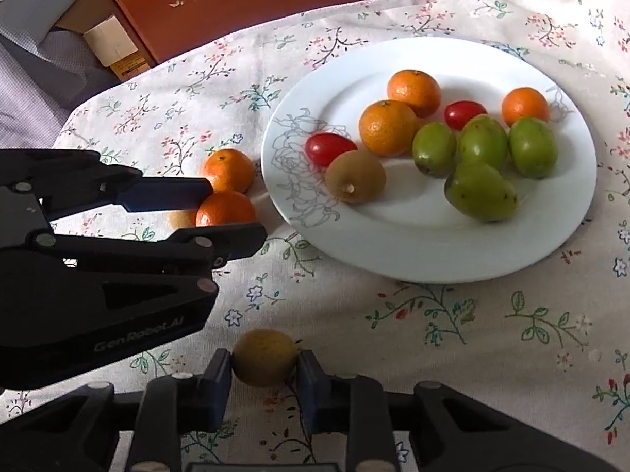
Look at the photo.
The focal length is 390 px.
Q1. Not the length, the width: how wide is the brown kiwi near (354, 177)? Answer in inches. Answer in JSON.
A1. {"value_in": 1.1}

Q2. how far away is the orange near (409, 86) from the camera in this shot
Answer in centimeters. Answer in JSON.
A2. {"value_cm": 19.6}

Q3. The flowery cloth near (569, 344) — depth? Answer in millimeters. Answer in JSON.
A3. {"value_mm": 127}

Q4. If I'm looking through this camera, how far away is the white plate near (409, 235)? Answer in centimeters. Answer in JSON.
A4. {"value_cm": 17.5}

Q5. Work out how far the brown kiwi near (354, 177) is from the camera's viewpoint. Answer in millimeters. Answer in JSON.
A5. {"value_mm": 183}

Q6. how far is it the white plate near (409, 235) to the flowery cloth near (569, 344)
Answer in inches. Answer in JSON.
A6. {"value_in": 3.7}

